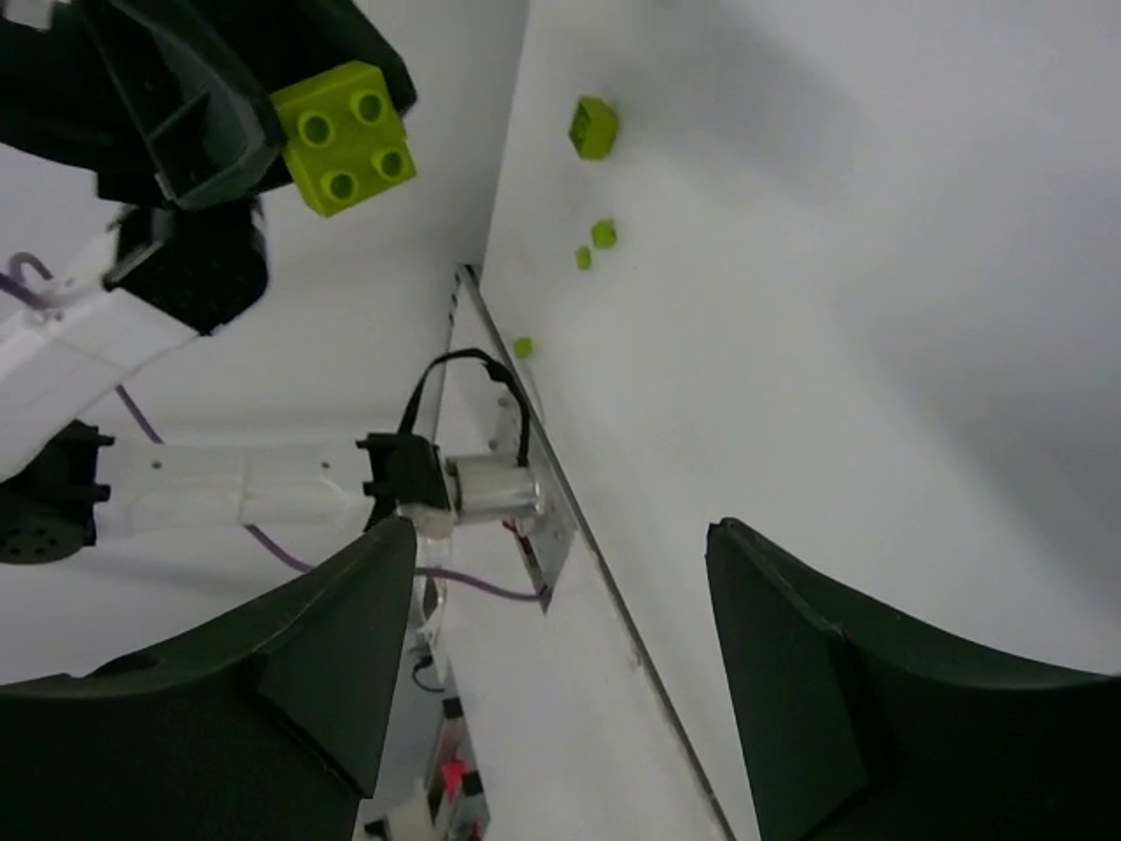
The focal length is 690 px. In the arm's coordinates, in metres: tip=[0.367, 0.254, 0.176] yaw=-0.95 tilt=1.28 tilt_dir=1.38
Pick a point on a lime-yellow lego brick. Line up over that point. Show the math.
Lime-yellow lego brick: pixel (347, 153)
Where the gripper would land: (1081, 471)
Gap right in the picture: about -0.071 m
Gap up in the picture: about 0.095 m
Picture right, in the arm's axes = (cos(yaw), sin(yaw)) = (cos(-0.95), sin(-0.95)) = (0.582, -0.813)
Picture up, in the arm's axes = (-sin(yaw), cos(yaw)) = (0.813, 0.582)
Move = gap right * picture right + gap up * picture up = -0.071 * (0.582, -0.813) + 0.095 * (0.813, 0.582) = (0.036, 0.113) m
New position = tip + move = (0.367, 0.254) + (0.036, 0.113) = (0.403, 0.367) m
Distance to move = sqrt(0.036^2 + 0.113^2) = 0.119 m
Lined up before the move (within 0.02 m)? 0.119 >= 0.02, so no
